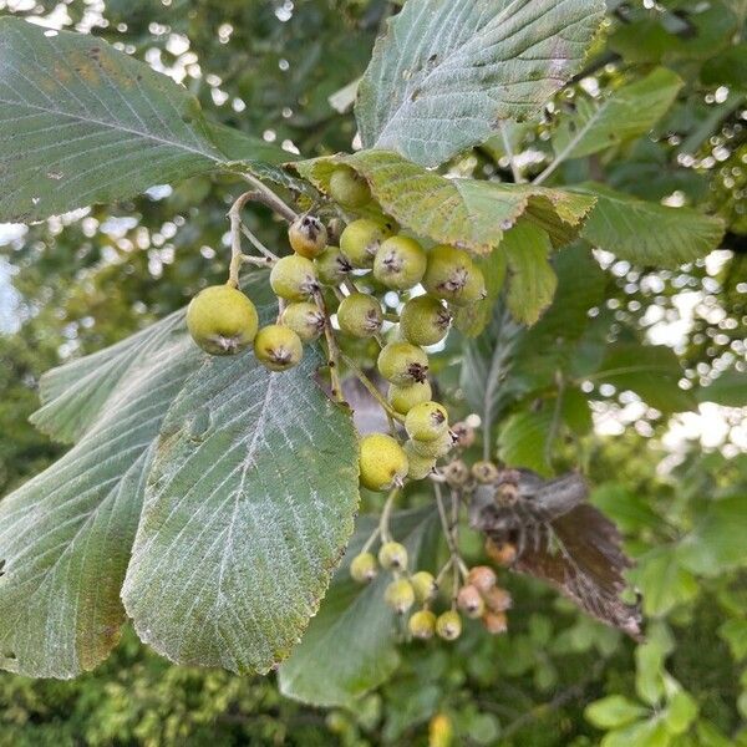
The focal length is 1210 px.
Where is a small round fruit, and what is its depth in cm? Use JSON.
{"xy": [222, 320], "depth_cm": 24.8}
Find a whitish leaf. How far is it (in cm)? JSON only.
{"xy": [242, 514], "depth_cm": 26.5}
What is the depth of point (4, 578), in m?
0.30
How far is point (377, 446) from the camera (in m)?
0.27
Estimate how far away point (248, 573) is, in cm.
26.3
